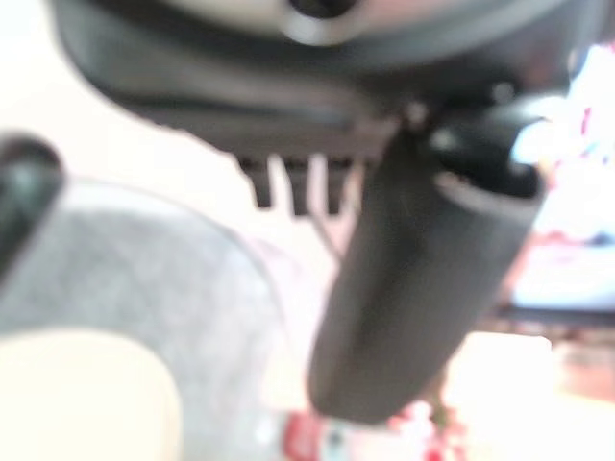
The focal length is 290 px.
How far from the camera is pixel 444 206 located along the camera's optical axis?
0.185 feet

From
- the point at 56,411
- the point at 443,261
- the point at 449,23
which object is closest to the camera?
the point at 449,23

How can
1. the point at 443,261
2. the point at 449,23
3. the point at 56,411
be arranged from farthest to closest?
the point at 56,411
the point at 443,261
the point at 449,23

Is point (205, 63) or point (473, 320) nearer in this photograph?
point (205, 63)

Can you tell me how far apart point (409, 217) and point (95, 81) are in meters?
0.063

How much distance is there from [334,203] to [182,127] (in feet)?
0.271

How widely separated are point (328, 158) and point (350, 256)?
0.115ft

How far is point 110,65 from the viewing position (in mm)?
47

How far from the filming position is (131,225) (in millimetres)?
242

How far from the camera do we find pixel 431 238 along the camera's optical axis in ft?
0.200

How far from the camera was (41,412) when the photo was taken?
0.146 metres

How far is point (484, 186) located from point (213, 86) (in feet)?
0.191

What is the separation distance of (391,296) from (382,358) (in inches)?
1.36

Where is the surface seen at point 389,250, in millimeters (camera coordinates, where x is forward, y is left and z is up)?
(70, -16, -2)

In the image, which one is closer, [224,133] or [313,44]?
[313,44]

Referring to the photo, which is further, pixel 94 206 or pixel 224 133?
pixel 94 206

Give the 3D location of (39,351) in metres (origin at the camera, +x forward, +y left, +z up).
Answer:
(0.187, 0.183, -0.071)

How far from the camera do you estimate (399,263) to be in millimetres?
70

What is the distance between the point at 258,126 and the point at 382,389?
10.7cm

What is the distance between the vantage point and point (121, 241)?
230 mm

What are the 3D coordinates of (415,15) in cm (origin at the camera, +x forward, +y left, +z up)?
(4.1, -1.3, 3.2)

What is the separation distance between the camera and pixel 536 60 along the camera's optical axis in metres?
0.047

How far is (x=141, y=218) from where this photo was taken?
25.1 cm
